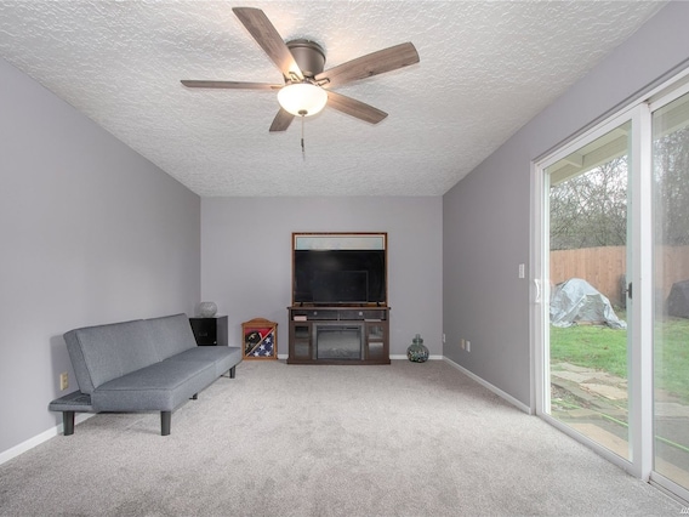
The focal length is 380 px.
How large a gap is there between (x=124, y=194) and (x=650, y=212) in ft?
13.2

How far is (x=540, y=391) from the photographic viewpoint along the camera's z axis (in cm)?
309

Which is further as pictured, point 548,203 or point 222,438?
point 548,203

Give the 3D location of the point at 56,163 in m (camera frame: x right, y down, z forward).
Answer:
(-2.08, -0.69, 2.64)

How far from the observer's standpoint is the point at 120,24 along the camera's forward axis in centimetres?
189

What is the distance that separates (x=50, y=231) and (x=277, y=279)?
10.8 feet

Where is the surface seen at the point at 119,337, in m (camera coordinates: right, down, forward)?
(-1.82, 0.64, 2.97)

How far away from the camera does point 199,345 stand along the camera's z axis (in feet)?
15.7

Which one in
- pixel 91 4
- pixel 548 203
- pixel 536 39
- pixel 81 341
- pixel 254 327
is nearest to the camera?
pixel 91 4

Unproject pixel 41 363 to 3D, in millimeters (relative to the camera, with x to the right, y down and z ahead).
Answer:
(-2054, 711, 2471)

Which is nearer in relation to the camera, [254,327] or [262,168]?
[262,168]

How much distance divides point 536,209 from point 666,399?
1576 mm

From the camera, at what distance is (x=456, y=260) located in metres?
5.09

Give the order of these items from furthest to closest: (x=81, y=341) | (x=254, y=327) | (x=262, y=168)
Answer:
1. (x=254, y=327)
2. (x=262, y=168)
3. (x=81, y=341)

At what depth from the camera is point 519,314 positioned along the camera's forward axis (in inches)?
133

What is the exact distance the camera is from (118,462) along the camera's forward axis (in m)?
2.21

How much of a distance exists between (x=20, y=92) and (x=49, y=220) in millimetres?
823

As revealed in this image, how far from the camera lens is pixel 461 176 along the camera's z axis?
479cm

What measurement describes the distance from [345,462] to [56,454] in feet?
5.93

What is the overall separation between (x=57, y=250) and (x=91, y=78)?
1220 millimetres

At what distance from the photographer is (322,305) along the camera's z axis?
17.9ft

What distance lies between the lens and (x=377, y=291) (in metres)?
5.50

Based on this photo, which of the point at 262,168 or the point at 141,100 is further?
the point at 262,168
